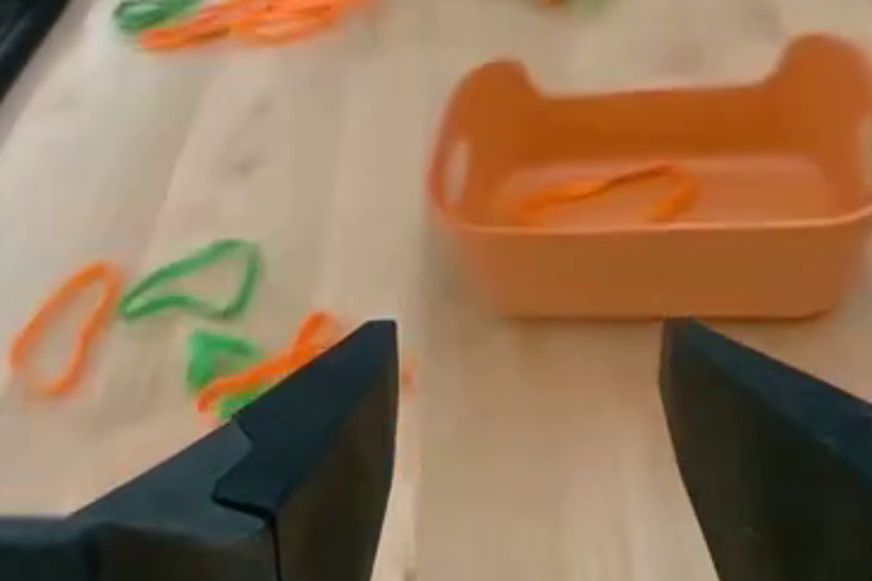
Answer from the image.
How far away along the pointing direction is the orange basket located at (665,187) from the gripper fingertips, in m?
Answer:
0.213 m
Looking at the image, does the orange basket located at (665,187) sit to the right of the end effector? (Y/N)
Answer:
Y
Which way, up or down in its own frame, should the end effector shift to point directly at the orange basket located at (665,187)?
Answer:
down
